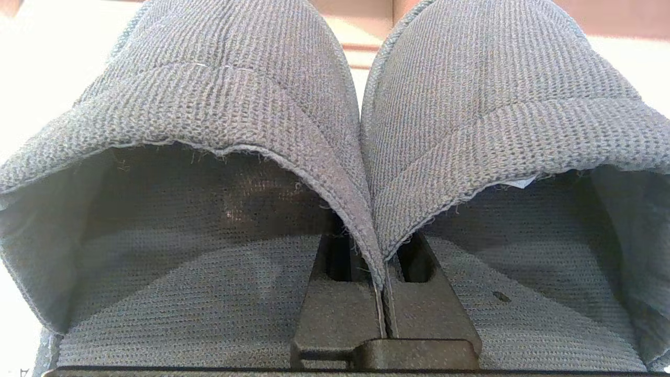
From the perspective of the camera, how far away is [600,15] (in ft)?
2.664

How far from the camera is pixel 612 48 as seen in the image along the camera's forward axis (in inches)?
31.03

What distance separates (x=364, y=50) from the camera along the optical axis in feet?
2.237

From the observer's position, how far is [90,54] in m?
0.745

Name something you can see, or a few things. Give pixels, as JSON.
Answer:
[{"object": "slippers", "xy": [335, 156]}]
